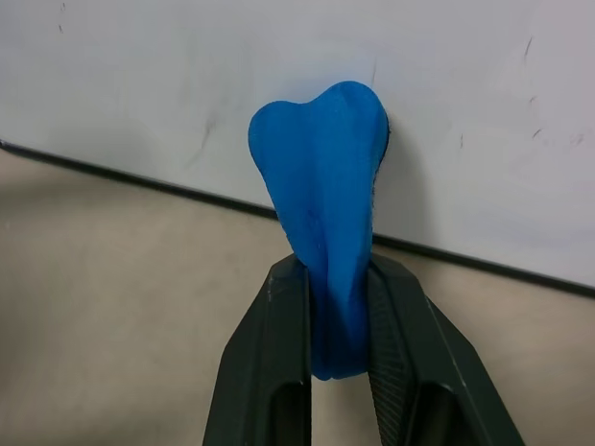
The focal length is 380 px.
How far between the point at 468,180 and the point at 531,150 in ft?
0.057

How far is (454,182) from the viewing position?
0.113 metres

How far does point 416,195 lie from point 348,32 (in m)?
0.052

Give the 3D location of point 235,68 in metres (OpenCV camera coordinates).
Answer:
(-0.018, -0.044, 0.107)

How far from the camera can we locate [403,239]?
0.133m

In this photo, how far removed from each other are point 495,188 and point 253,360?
8.8 centimetres

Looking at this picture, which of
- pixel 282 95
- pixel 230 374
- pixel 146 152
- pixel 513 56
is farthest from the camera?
pixel 146 152

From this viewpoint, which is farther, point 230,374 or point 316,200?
point 316,200

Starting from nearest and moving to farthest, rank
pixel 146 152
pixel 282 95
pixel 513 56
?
pixel 513 56
pixel 282 95
pixel 146 152

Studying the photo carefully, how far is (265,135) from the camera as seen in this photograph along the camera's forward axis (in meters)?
0.096

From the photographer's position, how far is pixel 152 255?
13.3cm

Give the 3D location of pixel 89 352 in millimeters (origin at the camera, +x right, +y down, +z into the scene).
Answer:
(-67, 42, 119)

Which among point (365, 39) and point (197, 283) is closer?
point (365, 39)

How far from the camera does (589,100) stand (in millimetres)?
91

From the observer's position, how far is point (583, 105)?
0.092 metres

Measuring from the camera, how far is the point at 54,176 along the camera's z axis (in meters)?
0.146

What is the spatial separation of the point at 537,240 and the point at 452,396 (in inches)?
3.24

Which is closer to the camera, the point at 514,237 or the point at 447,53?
the point at 447,53

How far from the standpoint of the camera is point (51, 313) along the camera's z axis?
0.124m

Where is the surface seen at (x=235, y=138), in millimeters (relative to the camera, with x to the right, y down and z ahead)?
(-20, -27, 122)

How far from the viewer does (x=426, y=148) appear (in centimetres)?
10.9

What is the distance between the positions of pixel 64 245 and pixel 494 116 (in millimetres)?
145
